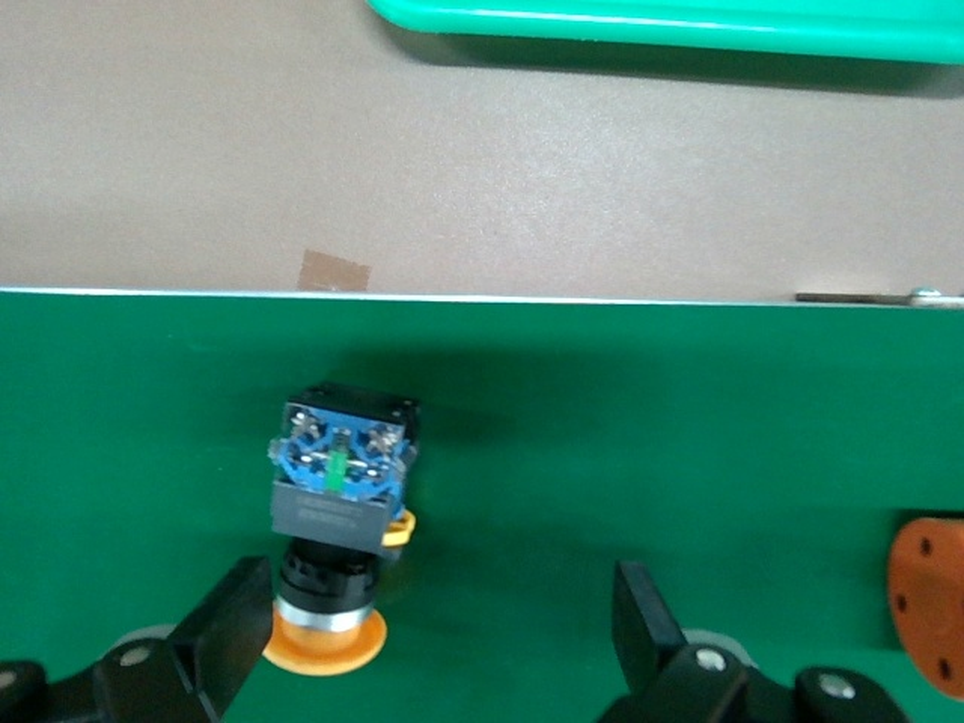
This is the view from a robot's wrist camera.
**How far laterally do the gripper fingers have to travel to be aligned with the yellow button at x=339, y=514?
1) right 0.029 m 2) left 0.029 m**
2

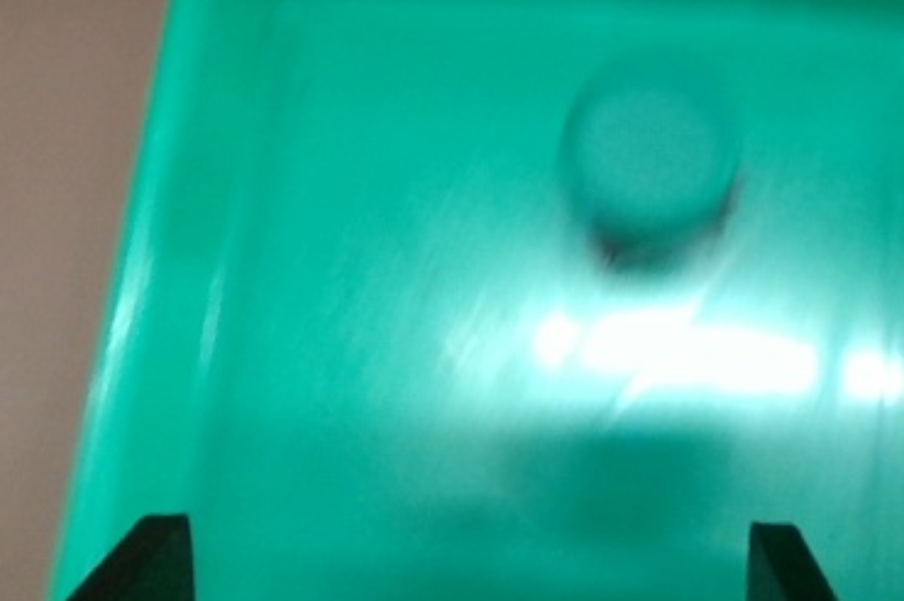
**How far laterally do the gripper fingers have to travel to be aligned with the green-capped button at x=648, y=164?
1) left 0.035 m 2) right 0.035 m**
2

